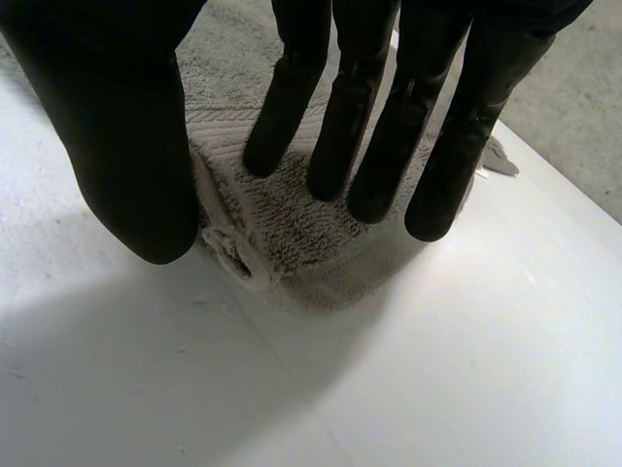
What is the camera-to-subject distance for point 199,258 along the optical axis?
11.9 cm

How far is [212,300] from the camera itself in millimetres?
111

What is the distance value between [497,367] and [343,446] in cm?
8.7

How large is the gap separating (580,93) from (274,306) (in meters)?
0.539

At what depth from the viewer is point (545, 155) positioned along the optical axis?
0.516m

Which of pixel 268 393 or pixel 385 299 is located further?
pixel 385 299

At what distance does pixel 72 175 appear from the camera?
0.115m

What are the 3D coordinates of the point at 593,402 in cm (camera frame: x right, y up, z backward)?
(13.1, -7.9, -17.4)

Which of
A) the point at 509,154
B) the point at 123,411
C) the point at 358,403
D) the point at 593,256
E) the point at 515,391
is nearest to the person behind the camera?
the point at 123,411

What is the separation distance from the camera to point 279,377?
0.106 meters

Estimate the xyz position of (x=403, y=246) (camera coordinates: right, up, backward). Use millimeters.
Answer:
(44, -8, -177)

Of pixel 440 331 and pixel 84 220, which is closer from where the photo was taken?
pixel 84 220

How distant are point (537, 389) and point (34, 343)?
18.0cm

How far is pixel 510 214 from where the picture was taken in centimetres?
28.1

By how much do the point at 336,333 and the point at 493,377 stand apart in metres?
0.073

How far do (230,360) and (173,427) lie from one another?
0.071 ft

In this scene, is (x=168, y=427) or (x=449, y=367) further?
(x=449, y=367)

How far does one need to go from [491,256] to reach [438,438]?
0.128 m

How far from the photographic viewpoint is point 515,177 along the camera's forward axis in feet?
1.163

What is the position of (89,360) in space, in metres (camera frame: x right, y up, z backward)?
(-0.050, -0.030, -0.087)

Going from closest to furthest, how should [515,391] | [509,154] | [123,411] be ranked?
[123,411] < [515,391] < [509,154]

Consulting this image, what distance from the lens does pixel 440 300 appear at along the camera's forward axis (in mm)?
167

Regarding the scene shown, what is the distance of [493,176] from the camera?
0.322 meters
